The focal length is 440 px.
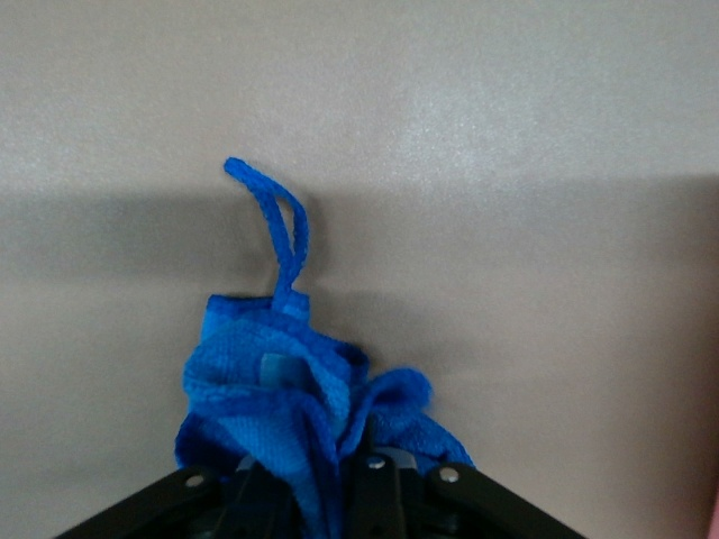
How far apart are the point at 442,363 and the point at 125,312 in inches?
4.19

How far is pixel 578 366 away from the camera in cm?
15.3

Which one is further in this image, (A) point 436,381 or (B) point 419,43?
(A) point 436,381

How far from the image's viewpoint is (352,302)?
5.65 inches

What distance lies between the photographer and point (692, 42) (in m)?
0.131

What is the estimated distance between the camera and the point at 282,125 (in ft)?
0.428

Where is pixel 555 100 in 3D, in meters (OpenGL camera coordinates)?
(0.059, 0.053, -0.133)

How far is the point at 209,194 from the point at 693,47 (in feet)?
0.507

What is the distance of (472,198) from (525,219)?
19 mm

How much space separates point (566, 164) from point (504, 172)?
0.020 m

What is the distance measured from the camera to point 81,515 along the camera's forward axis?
0.512ft

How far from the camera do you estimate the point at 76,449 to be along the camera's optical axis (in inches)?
5.92

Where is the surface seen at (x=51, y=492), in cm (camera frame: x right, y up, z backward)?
(-11.1, -7.9, -15.3)

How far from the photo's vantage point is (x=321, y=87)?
12.9cm

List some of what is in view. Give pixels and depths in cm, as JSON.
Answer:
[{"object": "cloth", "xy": [294, 405], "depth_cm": 10.9}]

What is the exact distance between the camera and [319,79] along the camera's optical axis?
0.128 metres

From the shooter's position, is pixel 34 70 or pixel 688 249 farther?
pixel 688 249
